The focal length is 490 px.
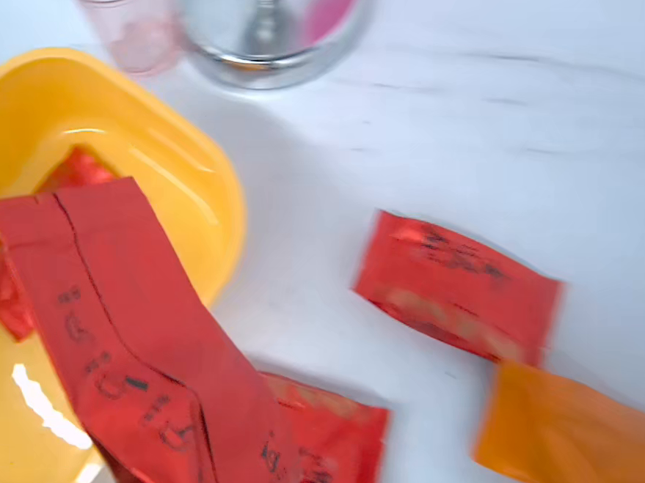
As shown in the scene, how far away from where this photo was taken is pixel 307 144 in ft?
1.173

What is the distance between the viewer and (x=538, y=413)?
276mm

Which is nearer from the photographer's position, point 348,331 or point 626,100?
point 348,331

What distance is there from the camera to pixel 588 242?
33.9 centimetres

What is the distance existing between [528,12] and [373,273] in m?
0.233

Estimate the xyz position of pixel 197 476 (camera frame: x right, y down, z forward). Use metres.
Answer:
(-0.025, 0.043, 0.092)

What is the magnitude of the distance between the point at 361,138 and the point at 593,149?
0.142 metres

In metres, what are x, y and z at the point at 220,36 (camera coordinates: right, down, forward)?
(-0.079, -0.145, 0.368)

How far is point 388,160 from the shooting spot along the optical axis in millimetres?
355

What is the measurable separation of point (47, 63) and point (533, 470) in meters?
0.319

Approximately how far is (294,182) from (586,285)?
0.590 ft

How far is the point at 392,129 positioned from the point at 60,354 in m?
0.297

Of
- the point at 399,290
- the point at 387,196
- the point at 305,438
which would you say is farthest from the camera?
the point at 387,196

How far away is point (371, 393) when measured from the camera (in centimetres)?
29.4

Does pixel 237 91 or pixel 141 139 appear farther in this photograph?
pixel 237 91

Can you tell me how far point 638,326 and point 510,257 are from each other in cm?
7.3

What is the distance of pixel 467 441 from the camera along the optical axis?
28.9cm

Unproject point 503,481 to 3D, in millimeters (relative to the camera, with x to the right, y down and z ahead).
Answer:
(89, 116, 283)

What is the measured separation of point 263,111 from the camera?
368mm

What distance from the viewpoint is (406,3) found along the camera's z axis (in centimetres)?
41.1

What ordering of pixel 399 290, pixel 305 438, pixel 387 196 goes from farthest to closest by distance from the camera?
pixel 387 196 > pixel 399 290 > pixel 305 438

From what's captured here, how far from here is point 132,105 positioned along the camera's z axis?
0.861 feet
